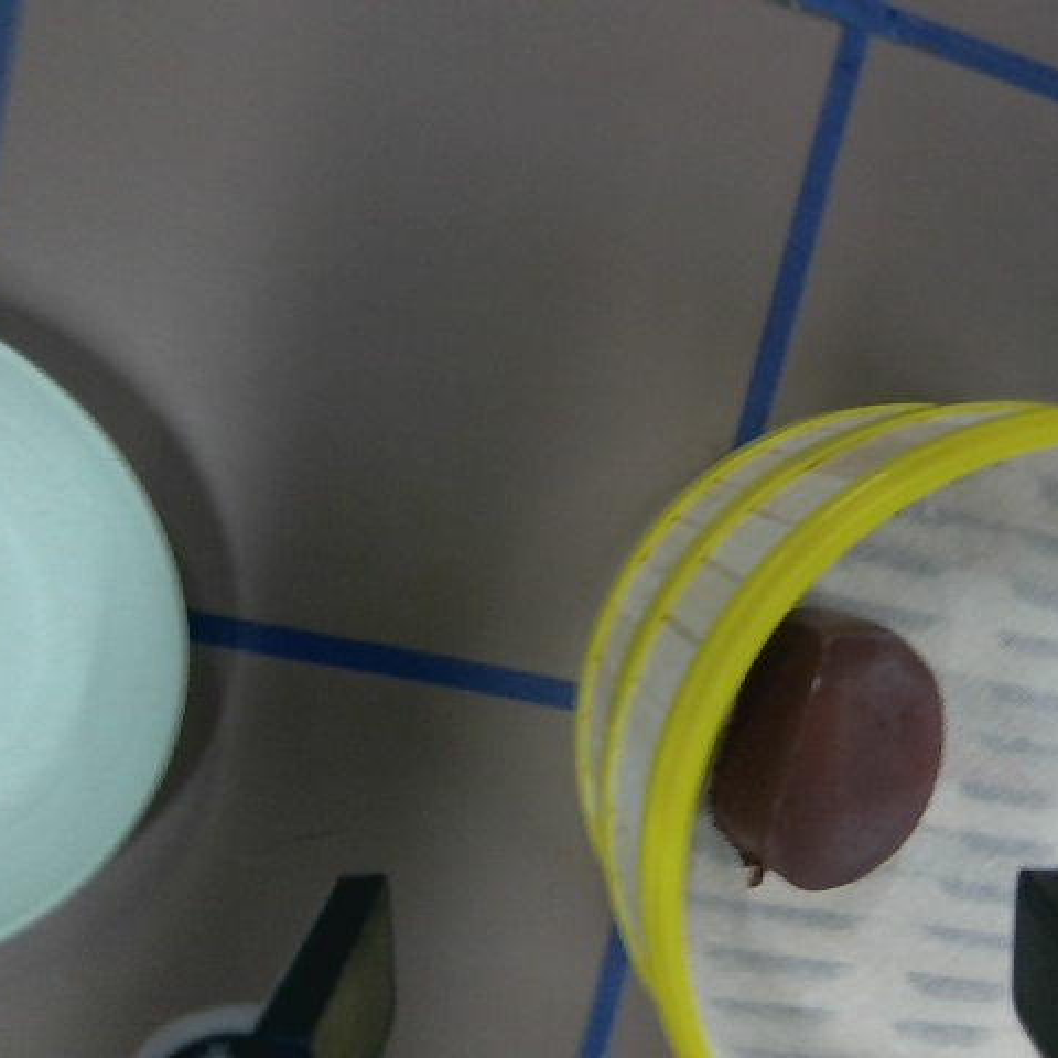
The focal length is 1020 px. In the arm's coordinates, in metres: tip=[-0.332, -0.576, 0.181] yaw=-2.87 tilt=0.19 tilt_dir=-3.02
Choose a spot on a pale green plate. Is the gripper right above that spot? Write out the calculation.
Pale green plate: at (45, 607)
Where the gripper would land: (551, 632)
Offset right in the image ≈ -0.154 m
Offset up in the image ≈ 0.017 m
Image right, in the arm's axes = (cos(yaw), sin(yaw)) = (cos(-2.87), sin(-2.87)) = (-0.963, -0.268)
Image up, in the arm's axes = (-sin(yaw), cos(yaw)) = (0.268, -0.963)
Move = offset right · image right + offset up · image up = -0.154 · (-0.963, -0.268) + 0.017 · (0.268, -0.963) = (0.153, 0.025) m
Target = tip + move = (-0.332, -0.576) + (0.153, 0.025) = (-0.179, -0.551) m
Distance to move = √(0.153² + 0.025²) = 0.155 m
Lined up (within 0.02 m)? 0.155 ≥ 0.02, so no
